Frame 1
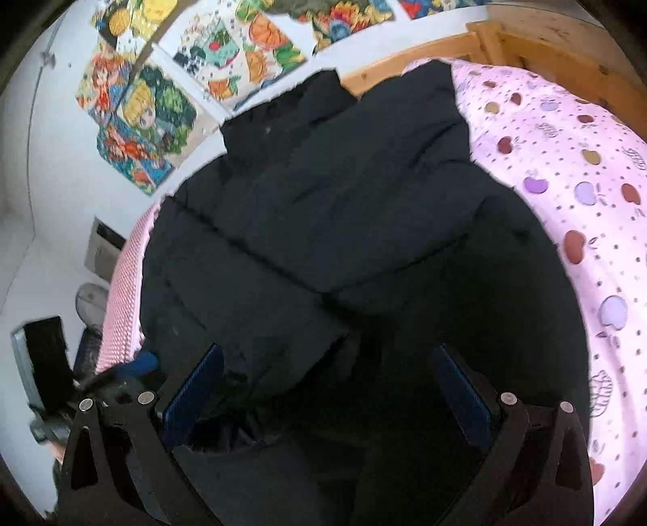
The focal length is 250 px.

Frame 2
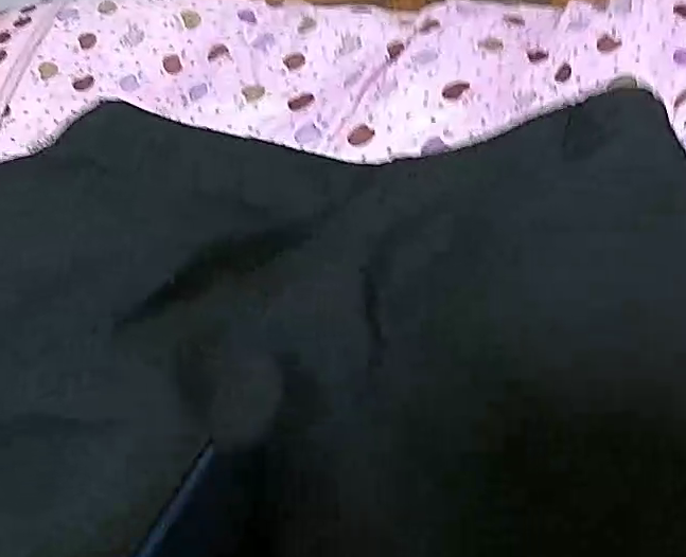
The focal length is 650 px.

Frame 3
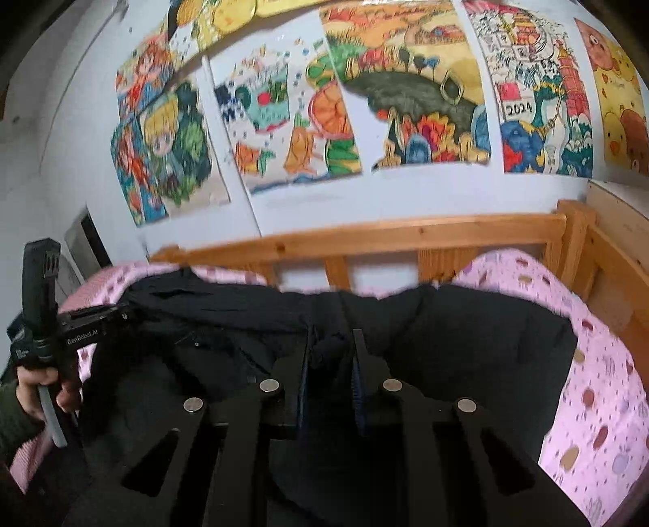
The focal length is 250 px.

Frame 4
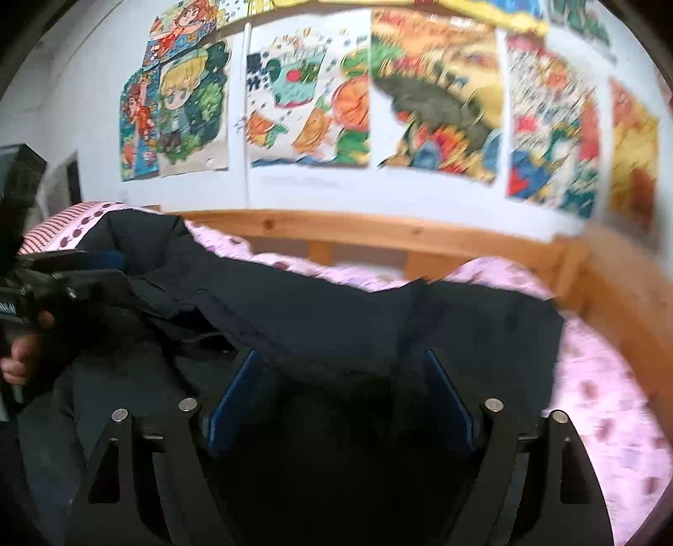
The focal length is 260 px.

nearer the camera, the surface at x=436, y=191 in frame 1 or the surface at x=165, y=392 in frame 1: The surface at x=165, y=392 in frame 1
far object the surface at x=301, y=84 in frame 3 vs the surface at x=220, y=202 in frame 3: The surface at x=220, y=202 in frame 3
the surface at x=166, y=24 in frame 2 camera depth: 0.536 m
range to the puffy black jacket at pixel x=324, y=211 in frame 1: 0.194 m
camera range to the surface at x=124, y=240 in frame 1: 1.019 m
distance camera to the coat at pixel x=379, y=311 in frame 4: 0.172 m
